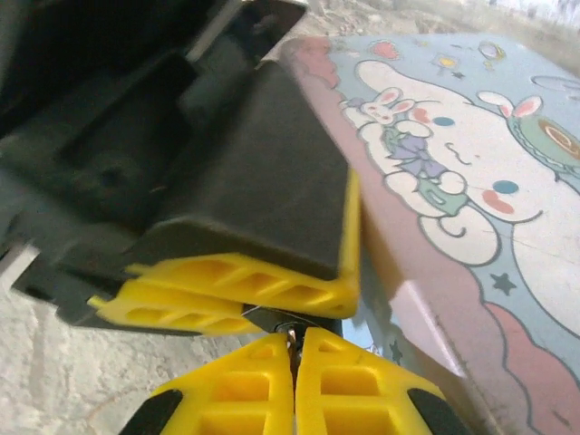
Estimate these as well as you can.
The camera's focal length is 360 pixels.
The black padlock near (281, 319) — depth, in inches? Leave out the unit. -> 4
Range to the thin metal key near (293, 339), in inches? Leave out the unit. -> 3
Distance between the black padlock near (281, 319) and the spot at (155, 337) please
[inches] Leave out the unit. -> 3
